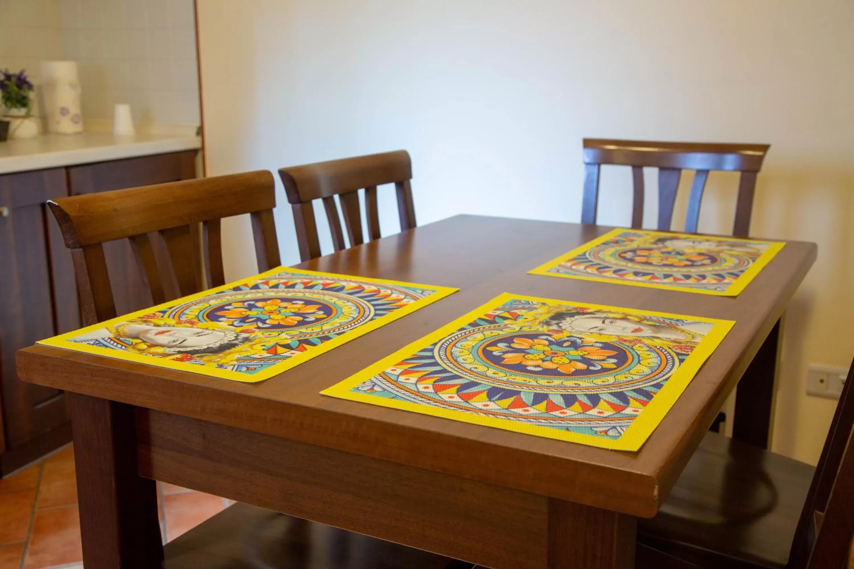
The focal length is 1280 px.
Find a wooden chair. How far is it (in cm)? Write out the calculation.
Position in the image: (169, 229)
Endpoints: (72, 254), (275, 205)
Apparent size = sqrt((275 - 72)**2 + (254 - 205)**2) = 209 px
Physical size ~ 30.8 cm
Distance from the camera = focal length * physical size / apparent size = 1280 * 30.8 / 209 = 188.6 cm
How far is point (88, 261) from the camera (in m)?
1.733
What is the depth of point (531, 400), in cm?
139.1
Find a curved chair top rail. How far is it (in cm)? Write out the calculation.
Position in the image: (160, 207)
Endpoints: (60, 223), (273, 189)
Apparent size = sqrt((273 - 60)**2 + (223 - 189)**2) = 216 px
Physical size ~ 31.3 cm
Distance from the camera = focal length * physical size / apparent size = 1280 * 31.3 / 216 = 185.5 cm
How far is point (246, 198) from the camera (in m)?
2.028
